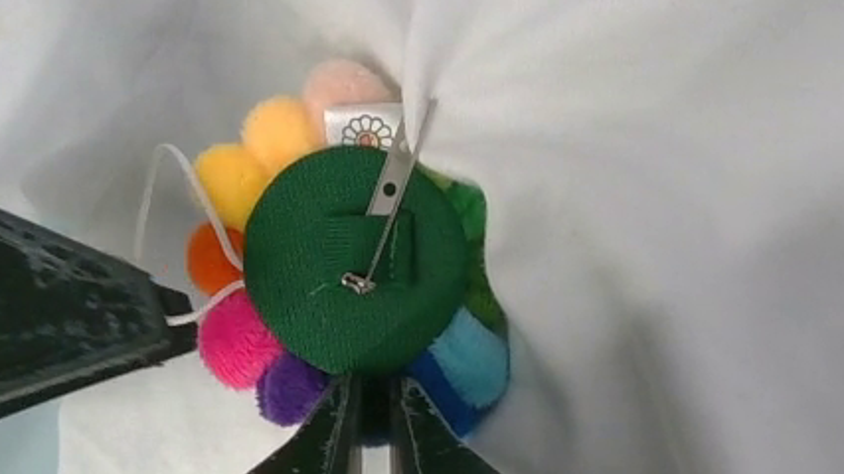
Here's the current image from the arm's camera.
Compared with the spot now at the image centre, does the cloth located at (704, 48) slip out of the picture earlier or later when the camera turns left?
[A] later
[B] earlier
[B]
If the camera pans left, will the cloth located at (704, 48) drift toward the middle of the frame?
[A] no
[B] yes
[A]
